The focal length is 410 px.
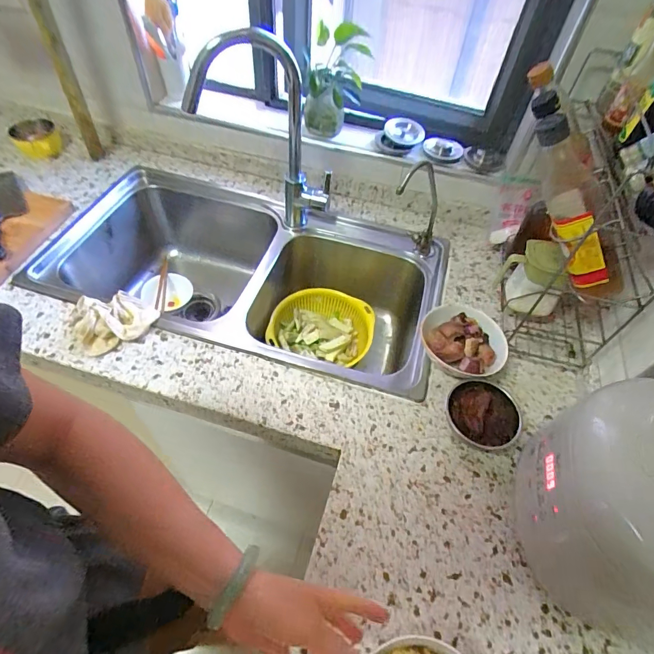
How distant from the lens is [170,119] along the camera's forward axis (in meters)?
0.928

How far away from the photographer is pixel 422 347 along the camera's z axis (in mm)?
675

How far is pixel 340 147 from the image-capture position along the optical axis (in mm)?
868

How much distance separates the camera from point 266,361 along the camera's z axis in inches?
25.98

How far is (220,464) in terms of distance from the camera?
31.44 inches

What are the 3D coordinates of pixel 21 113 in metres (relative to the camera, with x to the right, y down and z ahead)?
(-0.751, -0.526, 1.003)

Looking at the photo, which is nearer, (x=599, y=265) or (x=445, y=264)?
(x=599, y=265)

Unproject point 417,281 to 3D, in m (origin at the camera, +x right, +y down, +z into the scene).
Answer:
(0.188, -0.095, 0.847)

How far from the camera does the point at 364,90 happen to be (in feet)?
3.039

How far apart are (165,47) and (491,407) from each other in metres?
0.936

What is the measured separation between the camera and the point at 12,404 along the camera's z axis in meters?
0.271

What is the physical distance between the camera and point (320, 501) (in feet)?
2.553

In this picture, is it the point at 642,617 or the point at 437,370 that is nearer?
the point at 642,617

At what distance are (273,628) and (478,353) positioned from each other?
1.509ft

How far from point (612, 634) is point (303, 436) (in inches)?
16.93

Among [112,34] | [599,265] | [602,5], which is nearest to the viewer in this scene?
[599,265]

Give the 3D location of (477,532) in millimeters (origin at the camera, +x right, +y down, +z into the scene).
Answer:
(194, 265, 525)

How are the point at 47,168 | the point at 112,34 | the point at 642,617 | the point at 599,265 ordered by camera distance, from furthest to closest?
the point at 47,168 > the point at 112,34 > the point at 599,265 > the point at 642,617

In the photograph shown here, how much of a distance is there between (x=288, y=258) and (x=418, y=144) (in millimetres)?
371

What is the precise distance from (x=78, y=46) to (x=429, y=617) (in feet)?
3.888

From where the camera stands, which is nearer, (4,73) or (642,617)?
(642,617)

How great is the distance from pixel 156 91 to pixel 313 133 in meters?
0.360

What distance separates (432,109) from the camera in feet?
3.016
